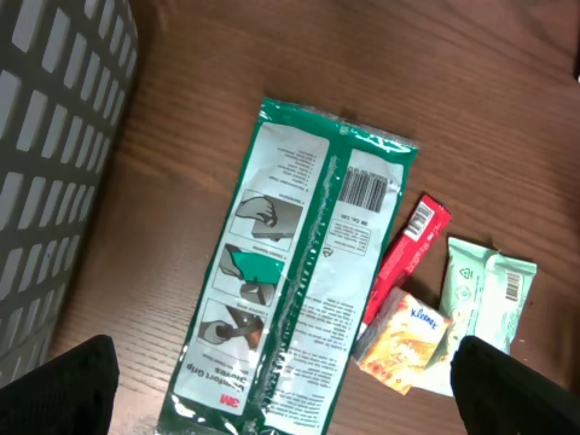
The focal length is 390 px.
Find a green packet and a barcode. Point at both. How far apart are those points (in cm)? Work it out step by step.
Green packet: at (322, 183), depth ~ 32.6 cm
Barcode: at (365, 186), depth ~ 32.8 cm
Offset across the image ~ 3.7 cm
Depth offset = 32.8 - 32.6 = 0.2 cm
Distance = sqrt(offset across the image**2 + depth offset**2) = sqrt(3.7**2 + 0.2**2) = 3.7 cm
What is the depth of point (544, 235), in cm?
36.2
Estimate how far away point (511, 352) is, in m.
0.359
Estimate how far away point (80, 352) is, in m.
0.082
